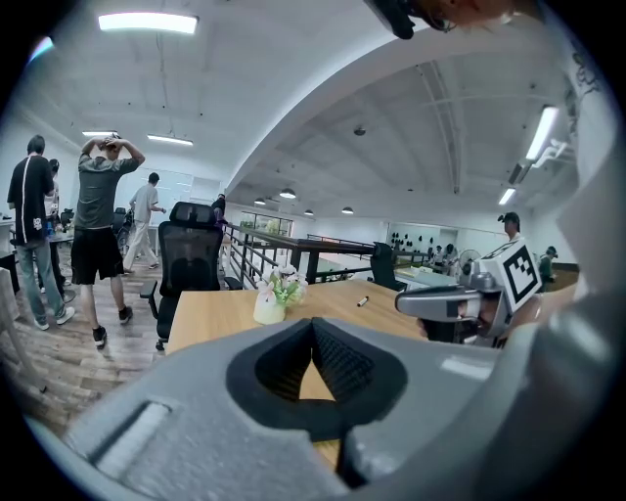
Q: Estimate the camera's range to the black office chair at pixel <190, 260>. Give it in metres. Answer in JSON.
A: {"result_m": 0.97}
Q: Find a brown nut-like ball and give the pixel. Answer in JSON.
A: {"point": null}
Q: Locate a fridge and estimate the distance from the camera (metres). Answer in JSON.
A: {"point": null, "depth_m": null}
